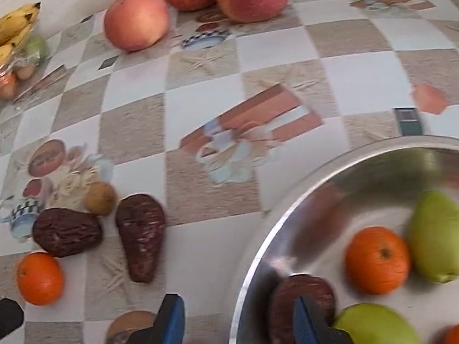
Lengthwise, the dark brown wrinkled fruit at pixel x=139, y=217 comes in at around 5.1 cm.
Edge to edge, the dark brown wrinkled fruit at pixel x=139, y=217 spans 2.7 cm.
